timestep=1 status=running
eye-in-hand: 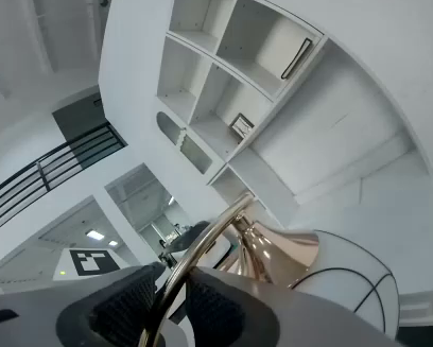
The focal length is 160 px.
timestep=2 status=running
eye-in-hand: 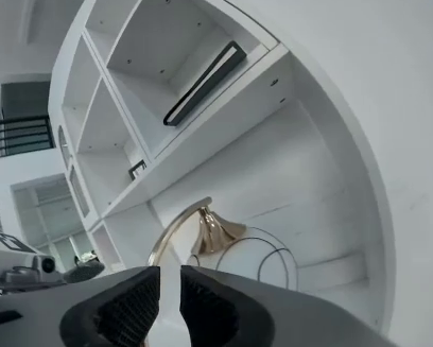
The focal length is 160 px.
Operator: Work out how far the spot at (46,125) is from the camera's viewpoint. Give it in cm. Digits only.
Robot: 180
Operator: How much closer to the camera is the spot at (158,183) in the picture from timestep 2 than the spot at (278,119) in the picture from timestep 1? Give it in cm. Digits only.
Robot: 40
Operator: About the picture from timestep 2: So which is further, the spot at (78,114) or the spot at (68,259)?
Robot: spot at (68,259)
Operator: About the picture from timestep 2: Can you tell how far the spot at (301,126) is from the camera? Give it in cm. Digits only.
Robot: 39
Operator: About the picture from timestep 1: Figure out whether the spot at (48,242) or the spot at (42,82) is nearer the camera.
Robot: spot at (48,242)
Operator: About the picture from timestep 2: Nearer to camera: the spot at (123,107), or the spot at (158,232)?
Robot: spot at (123,107)
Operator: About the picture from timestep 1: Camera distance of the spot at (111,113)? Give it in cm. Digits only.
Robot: 237
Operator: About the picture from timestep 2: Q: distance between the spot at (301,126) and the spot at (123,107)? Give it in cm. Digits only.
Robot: 43
